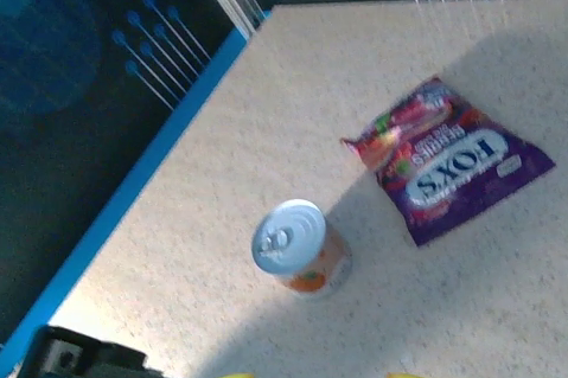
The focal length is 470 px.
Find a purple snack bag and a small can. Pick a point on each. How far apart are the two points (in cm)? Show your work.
Purple snack bag: at (438, 155), depth ≈ 41.5 cm
Small can: at (299, 249), depth ≈ 40.2 cm
Offset in the image plane ≈ 14.9 cm
Depth offset = 41.5 − 40.2 = 1.3 cm
Distance = √(offset in the image plane² + depth offset²) = √(14.9² + 1.3²) = 15.0 cm
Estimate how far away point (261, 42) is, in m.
0.72
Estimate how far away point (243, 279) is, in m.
0.49
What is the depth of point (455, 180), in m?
0.40
